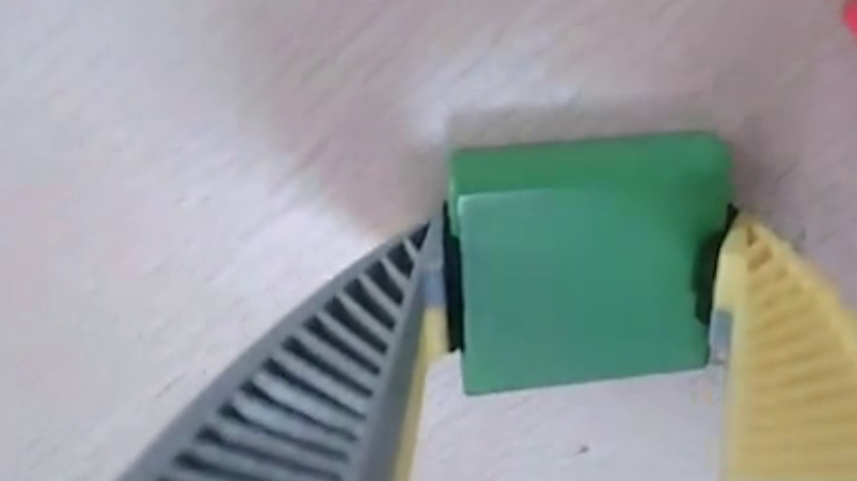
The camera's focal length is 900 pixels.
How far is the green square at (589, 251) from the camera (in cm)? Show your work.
Real size ≈ 3.7 cm
Opposite edges: (581, 141), (600, 380)
Apparent size = √((600 - 581)² + (380 - 141)²) = 240 px
Depth = focal length × real size / apparent size = 900 × 3.7 / 240 = 13.9 cm
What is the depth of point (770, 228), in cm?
14.5
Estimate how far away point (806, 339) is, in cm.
10.3
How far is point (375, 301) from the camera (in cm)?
10.6
